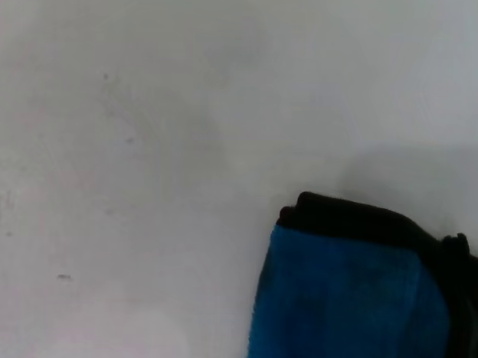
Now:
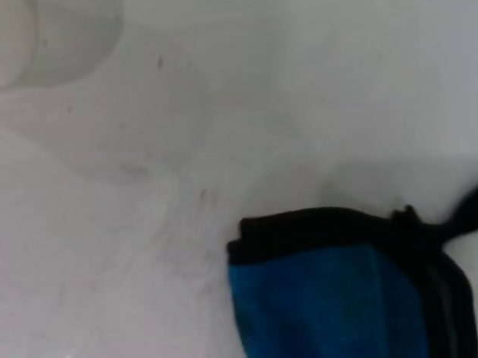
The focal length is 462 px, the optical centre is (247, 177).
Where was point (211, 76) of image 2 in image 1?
out of view
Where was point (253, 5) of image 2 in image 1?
out of view
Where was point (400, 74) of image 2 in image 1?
out of view
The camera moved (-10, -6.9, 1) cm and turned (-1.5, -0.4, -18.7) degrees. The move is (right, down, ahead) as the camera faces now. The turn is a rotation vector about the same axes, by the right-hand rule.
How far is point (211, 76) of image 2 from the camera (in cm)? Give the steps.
Match in image 1: out of view, so can't triangulate
Estimated depth: about 21.3 cm
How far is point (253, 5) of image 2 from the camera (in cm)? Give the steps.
Match in image 1: out of view, so can't triangulate
Estimated depth: about 21.9 cm
